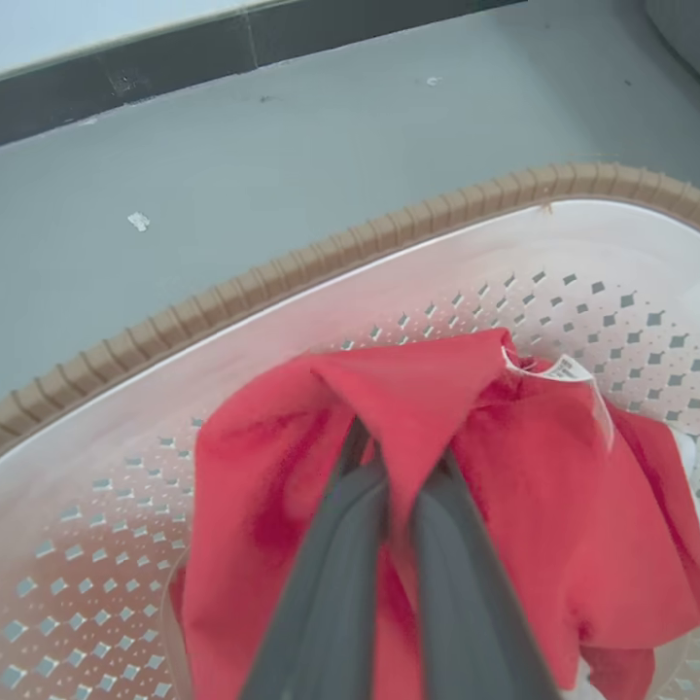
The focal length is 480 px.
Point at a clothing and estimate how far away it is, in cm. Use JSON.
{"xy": [558, 486], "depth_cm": 15.4}
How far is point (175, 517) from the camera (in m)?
0.199
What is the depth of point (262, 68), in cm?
36.7
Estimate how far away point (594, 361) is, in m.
0.220
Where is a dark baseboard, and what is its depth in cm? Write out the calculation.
Position in the image: (74, 88)
Opposite edges: (130, 39), (148, 98)
Size in the image = √((148 − 130)² + (98 − 39)²) = 62 px
Physical size ≈ 4.1 cm
Distance from the camera = focal length × physical size / size in the image = 480 × 4.1 / 62 = 31.7 cm
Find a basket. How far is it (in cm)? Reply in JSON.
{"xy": [268, 283], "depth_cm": 13.2}
